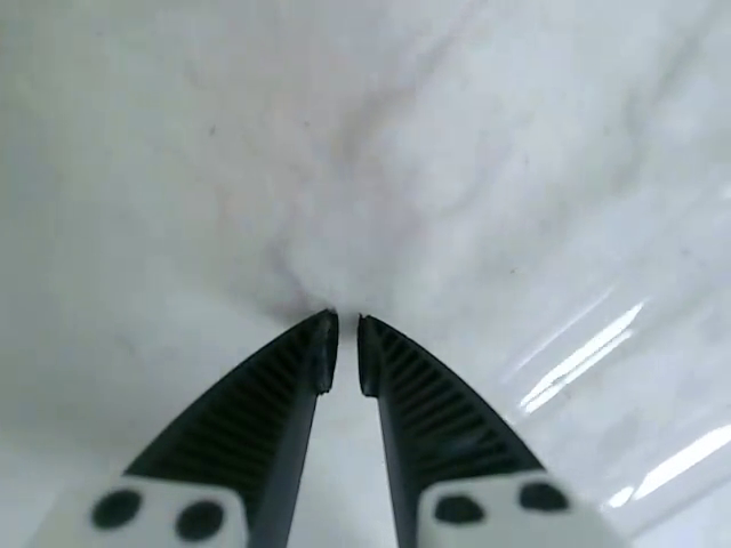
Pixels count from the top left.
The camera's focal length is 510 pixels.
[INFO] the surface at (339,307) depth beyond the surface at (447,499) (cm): 6.2
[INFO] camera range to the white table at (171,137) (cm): 11.9
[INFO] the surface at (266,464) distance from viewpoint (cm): 8.8
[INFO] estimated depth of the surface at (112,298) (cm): 13.9
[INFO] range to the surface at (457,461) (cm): 8.8
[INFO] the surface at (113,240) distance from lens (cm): 13.1
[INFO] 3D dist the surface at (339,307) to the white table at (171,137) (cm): 5.9
